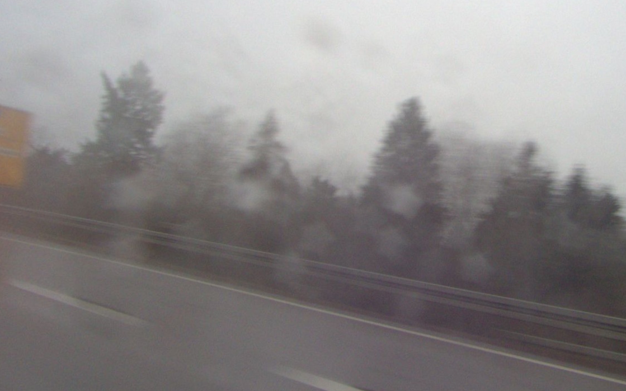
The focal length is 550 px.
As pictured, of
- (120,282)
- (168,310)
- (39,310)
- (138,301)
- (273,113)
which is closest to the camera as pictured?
(168,310)

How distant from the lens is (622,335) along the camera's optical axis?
23.4ft

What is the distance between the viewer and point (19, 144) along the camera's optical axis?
26758mm

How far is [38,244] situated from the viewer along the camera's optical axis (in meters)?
26.9

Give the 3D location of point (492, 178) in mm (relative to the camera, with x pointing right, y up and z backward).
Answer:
(7749, 727, -23091)

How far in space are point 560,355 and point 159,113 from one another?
6768 centimetres

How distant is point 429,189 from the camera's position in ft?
71.4

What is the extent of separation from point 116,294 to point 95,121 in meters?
20.5

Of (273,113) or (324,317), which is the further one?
(273,113)

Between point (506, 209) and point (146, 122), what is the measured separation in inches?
2146

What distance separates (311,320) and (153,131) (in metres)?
65.8

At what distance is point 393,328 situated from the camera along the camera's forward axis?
871 centimetres

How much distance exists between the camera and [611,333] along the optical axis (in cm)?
727

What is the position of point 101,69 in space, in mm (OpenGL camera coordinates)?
(-9464, 5476, -27617)

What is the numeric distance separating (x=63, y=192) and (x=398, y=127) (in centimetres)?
3373

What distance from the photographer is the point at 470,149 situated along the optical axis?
24.8m

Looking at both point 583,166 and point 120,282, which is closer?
point 120,282

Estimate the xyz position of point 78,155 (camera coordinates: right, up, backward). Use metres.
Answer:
(-10.58, 1.68, -27.62)

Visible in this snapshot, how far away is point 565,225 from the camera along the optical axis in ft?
136

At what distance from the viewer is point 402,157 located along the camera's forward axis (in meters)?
22.1

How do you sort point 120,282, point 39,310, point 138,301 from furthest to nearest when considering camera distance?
point 39,310
point 120,282
point 138,301

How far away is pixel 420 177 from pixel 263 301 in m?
13.4

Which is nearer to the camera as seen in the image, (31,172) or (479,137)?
(479,137)
